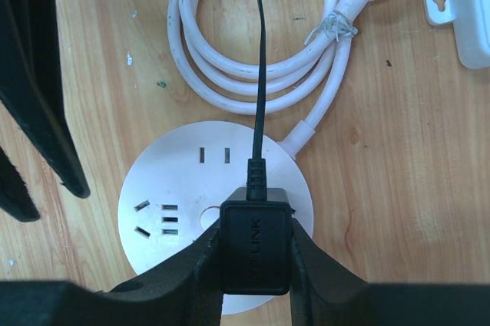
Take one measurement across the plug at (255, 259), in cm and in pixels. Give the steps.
Physical size ≈ 3.4 cm
Opposite edges: (255, 201), (255, 294)
Apparent size = 294 − 201 = 93 px
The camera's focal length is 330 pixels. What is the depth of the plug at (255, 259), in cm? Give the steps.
Depth = focal length × physical size / apparent size = 330 × 3.4 / 93 = 12.1 cm
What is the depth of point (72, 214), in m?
0.22
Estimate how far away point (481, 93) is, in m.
0.17
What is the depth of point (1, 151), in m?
0.10
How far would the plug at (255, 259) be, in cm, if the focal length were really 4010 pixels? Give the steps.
Depth = focal length × physical size / apparent size = 4010 × 3.4 / 93 = 146.6 cm
